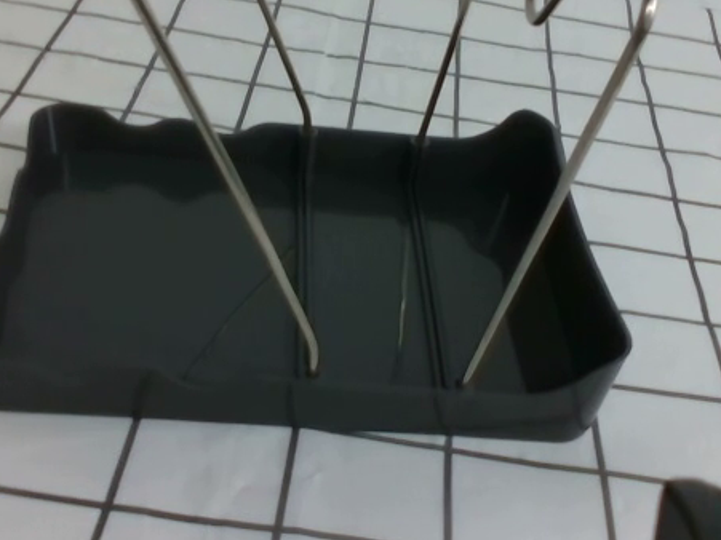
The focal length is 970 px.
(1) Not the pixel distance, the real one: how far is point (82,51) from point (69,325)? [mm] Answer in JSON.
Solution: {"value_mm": 181}
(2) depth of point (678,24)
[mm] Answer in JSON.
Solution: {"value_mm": 599}
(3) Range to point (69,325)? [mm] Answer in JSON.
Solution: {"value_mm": 354}
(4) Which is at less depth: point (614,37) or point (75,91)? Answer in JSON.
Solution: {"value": "point (75,91)"}
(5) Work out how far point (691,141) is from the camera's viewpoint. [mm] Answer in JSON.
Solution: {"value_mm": 509}
